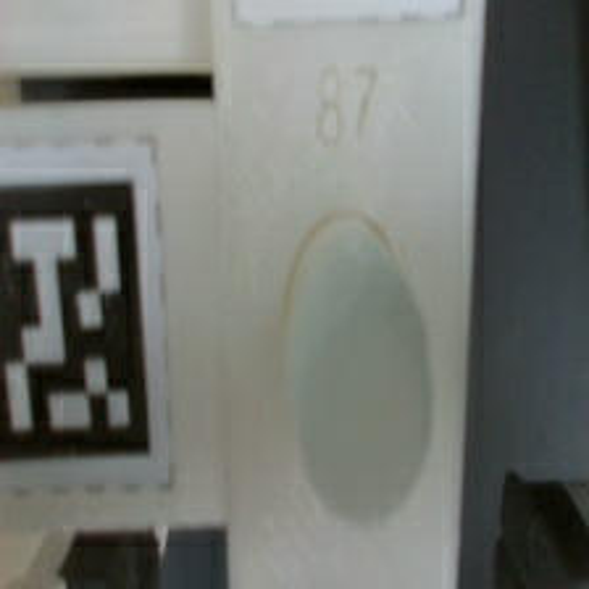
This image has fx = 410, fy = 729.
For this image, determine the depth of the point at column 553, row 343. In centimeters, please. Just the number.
15.7
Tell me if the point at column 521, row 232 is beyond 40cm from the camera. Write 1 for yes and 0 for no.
0
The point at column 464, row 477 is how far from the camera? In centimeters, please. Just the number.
16.5
